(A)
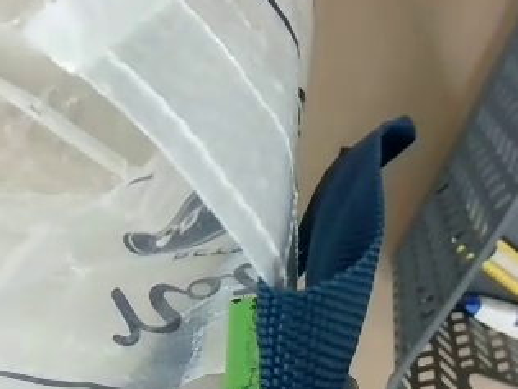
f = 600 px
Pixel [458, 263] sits 12 in from the camera.
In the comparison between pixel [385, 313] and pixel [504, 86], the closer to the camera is pixel [504, 86].
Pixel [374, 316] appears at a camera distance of 16 in.
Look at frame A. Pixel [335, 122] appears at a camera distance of 15 in.
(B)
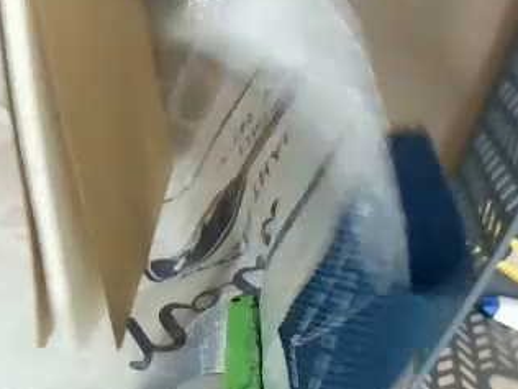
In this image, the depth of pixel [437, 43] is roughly 14 in.
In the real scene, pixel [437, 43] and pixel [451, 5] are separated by 1 in, point to point.
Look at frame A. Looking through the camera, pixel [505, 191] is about 11 in away.
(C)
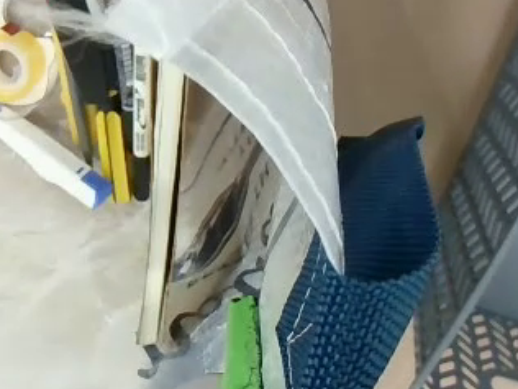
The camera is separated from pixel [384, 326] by 4 in.
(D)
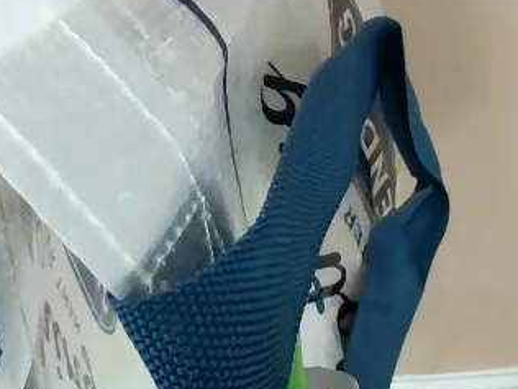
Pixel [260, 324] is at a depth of 4 in.
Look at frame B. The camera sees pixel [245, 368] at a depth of 5 in.
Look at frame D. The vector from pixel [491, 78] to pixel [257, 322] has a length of 12 in.
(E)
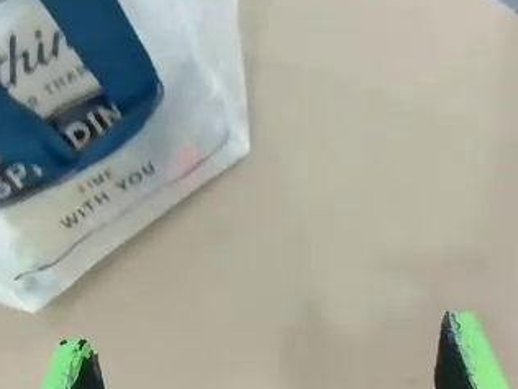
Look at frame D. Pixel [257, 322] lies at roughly 4 in from the camera.
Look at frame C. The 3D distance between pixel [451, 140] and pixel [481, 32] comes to 3 in.
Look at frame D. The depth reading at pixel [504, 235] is 16 in.
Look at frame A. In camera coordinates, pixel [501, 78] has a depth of 13 in.
